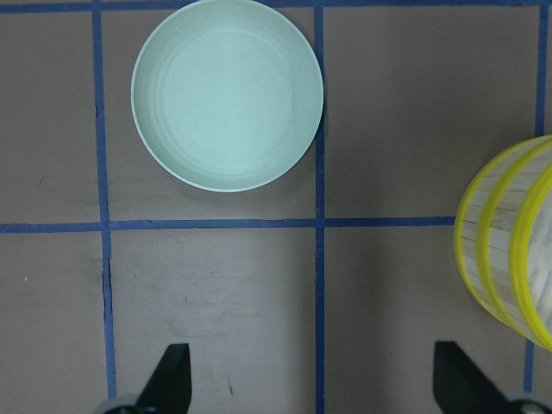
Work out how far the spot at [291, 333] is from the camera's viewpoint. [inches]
Looks like 18.1 inches.
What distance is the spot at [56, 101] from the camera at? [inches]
Approximately 17.4 inches.
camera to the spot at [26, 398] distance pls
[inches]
18.4 inches, roughly.
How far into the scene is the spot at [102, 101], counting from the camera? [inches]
The spot at [102, 101] sits about 17.4 inches away.
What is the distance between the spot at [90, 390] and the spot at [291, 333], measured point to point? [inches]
They're about 9.7 inches apart.
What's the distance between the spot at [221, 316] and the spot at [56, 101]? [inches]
Close to 12.0 inches.
